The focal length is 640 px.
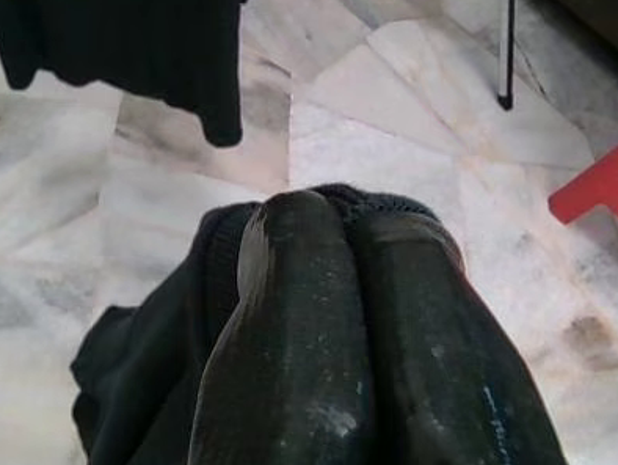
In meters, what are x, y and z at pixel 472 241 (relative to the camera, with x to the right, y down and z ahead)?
(0.288, 0.014, 1.119)

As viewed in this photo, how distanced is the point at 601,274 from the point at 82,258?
89.4 centimetres

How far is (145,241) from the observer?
0.981 m

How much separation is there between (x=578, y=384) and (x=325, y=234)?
3.575 ft

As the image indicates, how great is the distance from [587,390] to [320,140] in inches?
23.91

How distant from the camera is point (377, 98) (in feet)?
4.002

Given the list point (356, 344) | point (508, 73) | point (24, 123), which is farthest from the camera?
point (508, 73)

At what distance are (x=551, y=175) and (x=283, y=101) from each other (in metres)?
0.541

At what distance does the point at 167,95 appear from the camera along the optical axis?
2.479 feet

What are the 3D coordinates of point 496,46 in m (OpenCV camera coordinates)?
(0.414, -0.410, 1.368)

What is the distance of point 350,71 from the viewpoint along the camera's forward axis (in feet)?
4.060

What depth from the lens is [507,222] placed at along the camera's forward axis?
115.5 cm

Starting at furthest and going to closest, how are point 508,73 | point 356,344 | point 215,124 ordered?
point 508,73, point 215,124, point 356,344

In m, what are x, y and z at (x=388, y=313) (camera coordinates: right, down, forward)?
(0.008, 0.008, 0.065)

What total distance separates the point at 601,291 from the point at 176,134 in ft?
2.625

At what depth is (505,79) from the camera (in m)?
1.246

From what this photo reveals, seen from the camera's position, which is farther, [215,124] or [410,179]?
[410,179]

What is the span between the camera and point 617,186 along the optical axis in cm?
108.3

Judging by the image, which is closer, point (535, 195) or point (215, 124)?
point (215, 124)

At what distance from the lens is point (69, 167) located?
3.321ft

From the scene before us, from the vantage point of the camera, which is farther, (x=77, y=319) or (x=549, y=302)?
(x=549, y=302)

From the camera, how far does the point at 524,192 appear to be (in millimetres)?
1195

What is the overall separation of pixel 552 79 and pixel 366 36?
1.397ft
